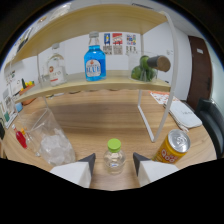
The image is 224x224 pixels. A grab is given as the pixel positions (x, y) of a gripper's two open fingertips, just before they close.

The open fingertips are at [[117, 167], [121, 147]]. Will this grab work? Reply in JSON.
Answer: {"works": false, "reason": "blocked"}

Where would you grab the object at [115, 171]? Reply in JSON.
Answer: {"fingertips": [[102, 141], [130, 169]]}

